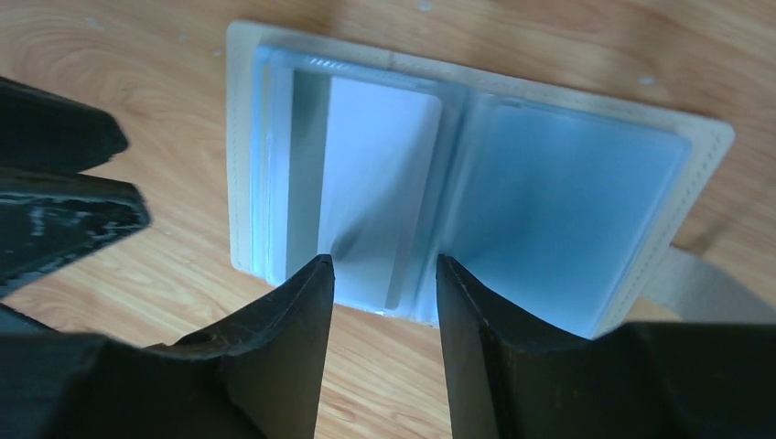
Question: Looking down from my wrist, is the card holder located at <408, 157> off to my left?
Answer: No.

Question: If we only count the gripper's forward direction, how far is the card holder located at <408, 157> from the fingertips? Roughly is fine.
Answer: ~0.02 m.

